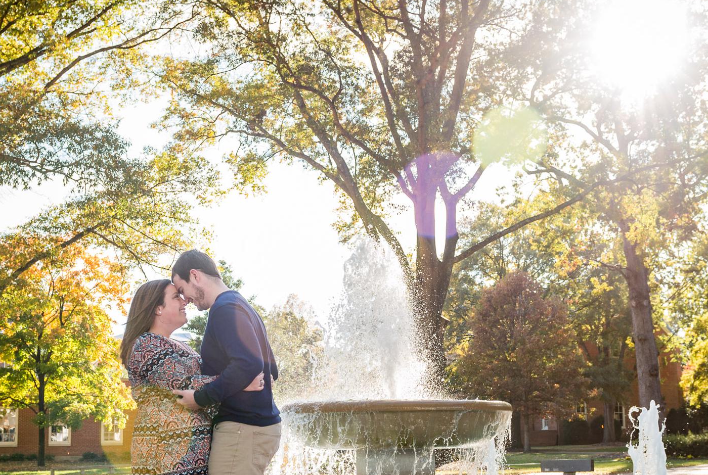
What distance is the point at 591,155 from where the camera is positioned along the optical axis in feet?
85.9

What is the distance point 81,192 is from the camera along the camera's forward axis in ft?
68.2

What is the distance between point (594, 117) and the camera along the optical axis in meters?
24.6

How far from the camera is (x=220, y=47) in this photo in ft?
68.7

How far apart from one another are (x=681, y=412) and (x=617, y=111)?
1107 inches

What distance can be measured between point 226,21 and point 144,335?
17.5m

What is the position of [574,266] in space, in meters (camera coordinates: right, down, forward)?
(7.61, 1.00, 29.78)

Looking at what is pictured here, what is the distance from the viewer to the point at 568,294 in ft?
136

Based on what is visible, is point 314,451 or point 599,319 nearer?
point 314,451

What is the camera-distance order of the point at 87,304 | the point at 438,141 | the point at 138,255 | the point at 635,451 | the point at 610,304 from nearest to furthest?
the point at 635,451, the point at 438,141, the point at 138,255, the point at 87,304, the point at 610,304

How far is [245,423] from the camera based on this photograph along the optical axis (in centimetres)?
392

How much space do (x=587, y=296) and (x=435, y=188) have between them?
23042 millimetres

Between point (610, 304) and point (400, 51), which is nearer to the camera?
point (400, 51)

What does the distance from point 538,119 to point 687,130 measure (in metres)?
3.29

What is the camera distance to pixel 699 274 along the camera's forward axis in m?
35.2

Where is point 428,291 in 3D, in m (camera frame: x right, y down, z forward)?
(1.65, 1.22, 19.25)

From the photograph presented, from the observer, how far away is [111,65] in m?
24.7

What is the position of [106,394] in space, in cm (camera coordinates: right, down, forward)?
(-986, 627, 3423)

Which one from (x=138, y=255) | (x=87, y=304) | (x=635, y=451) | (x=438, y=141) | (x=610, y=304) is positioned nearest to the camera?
(x=635, y=451)

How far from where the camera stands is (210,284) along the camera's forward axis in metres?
4.23

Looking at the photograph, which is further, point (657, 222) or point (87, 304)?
point (87, 304)

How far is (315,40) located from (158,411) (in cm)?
1787

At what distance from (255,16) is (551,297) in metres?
23.4
